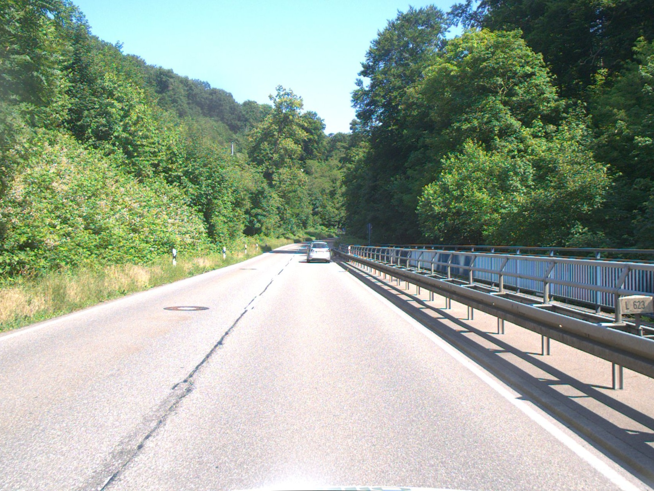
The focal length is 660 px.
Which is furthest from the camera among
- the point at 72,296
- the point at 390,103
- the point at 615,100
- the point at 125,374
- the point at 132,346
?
the point at 390,103

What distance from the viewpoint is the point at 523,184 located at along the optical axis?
104 feet

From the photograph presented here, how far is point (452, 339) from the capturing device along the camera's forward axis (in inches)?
414

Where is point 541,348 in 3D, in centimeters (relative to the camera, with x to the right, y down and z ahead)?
(300, 137, 924)

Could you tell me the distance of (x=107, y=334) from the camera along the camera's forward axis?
11.2 m

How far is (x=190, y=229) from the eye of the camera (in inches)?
1508

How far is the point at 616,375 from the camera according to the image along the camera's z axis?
6848 mm

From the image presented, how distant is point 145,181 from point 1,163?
26.3 m

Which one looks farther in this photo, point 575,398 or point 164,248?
point 164,248

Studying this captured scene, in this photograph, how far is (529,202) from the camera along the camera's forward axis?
99.7ft

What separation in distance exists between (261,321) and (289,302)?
13.0ft

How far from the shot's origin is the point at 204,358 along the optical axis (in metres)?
8.89

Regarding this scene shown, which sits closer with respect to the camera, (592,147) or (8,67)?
(8,67)

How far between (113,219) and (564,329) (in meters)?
23.0

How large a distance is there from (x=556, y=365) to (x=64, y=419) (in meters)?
5.52

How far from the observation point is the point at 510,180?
3120 centimetres

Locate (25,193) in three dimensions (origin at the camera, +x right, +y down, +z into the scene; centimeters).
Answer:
(-820, -135, 1787)

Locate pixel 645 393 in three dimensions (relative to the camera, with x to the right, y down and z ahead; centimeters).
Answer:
(311, 137, 648)

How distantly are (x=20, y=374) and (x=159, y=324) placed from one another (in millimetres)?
4752

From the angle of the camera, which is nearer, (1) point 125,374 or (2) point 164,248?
(1) point 125,374

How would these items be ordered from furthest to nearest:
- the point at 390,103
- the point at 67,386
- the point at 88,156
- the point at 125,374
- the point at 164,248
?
1. the point at 390,103
2. the point at 88,156
3. the point at 164,248
4. the point at 125,374
5. the point at 67,386

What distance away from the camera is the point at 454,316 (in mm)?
13151

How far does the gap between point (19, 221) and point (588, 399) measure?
50.3ft
